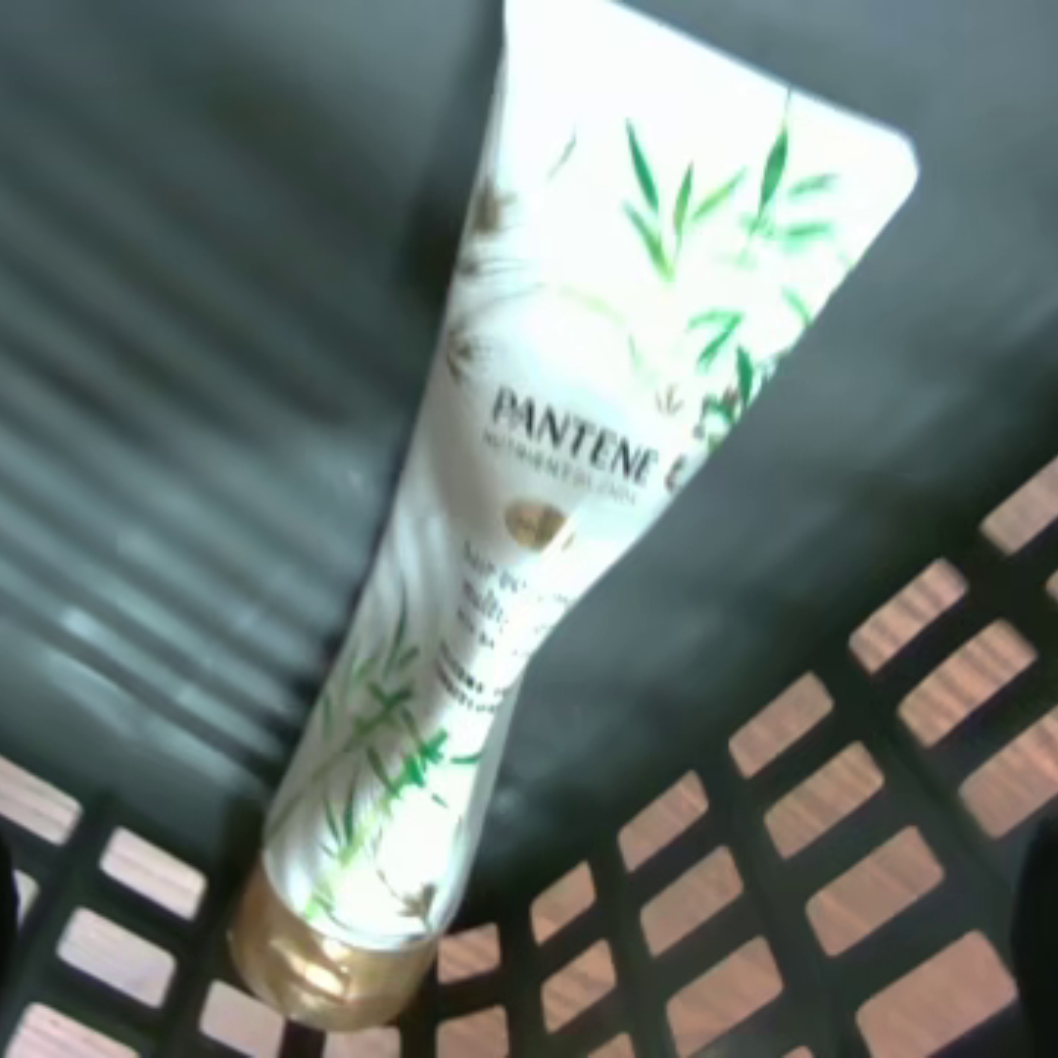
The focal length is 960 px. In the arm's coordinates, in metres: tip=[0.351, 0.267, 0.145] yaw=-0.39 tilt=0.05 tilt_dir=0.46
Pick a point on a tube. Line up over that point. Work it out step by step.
Tube: pixel (686, 192)
Going straight down, the gripper lands at: (479, 526)
Offset right in the picture ≈ 0.035 m
Offset up in the picture ≈ 0.057 m
Picture right, in the arm's axes = (cos(yaw), sin(yaw)) = (cos(-0.39), sin(-0.39)) = (0.925, -0.380)
Picture up, in the arm's axes = (-sin(yaw), cos(yaw)) = (0.380, 0.925)
Move = offset right × picture right + offset up × picture up = 0.035 × (0.925, -0.380) + 0.057 × (0.380, 0.925) = (0.054, 0.039) m
New position = tip + move = (0.351, 0.267) + (0.054, 0.039) = (0.405, 0.306) m
Distance to move = √(0.054² + 0.039²) = 0.067 m
Already lined up (within 0.02 m)? 0.067 ≥ 0.02, so no
